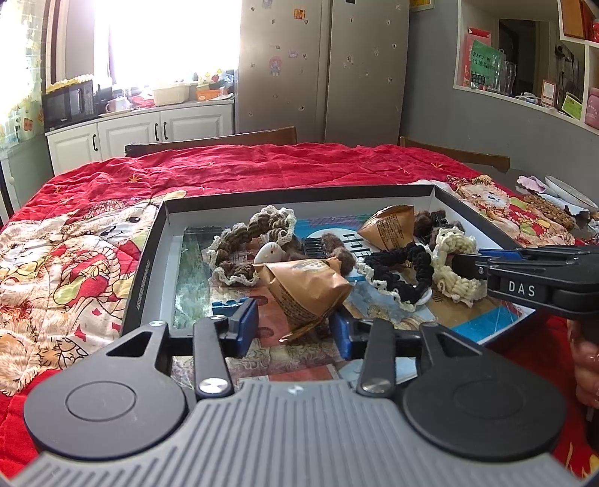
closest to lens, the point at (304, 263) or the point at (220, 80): the point at (304, 263)
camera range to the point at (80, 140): 134cm
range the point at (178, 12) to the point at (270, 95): 128cm
